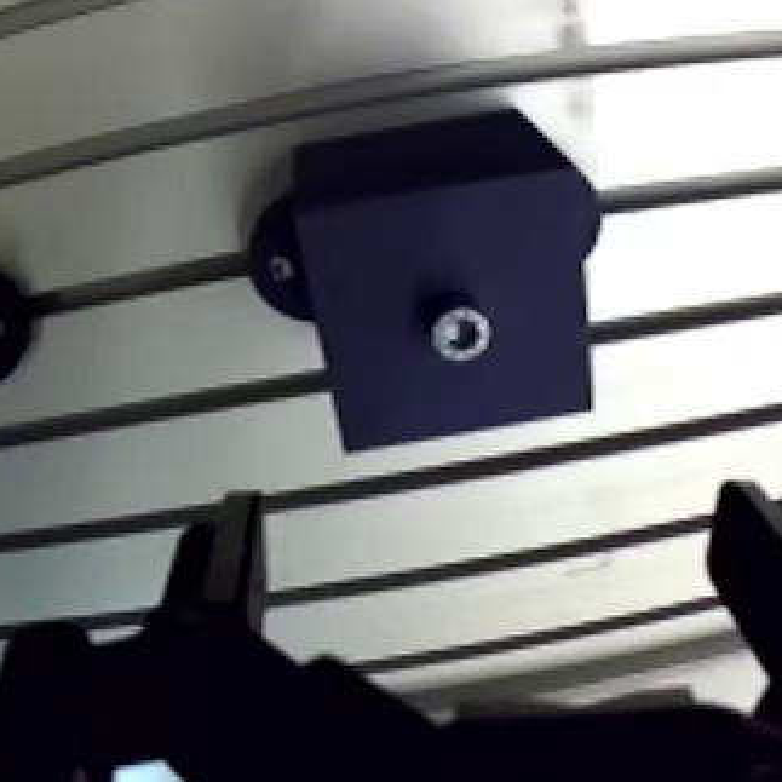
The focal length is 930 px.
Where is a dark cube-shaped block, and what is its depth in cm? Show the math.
Location: (444, 207)
Endpoints: (310, 302), (587, 252)
Size in pixels = sqrt((587 - 310)^2 + (302 - 252)^2) = 281 px
True size ≈ 7.5 cm
Distance = focal length * true size / size in pixels = 930 * 7.5 / 281 = 24.8 cm
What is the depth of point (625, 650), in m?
0.415
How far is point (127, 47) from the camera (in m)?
0.275
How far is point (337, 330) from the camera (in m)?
0.250
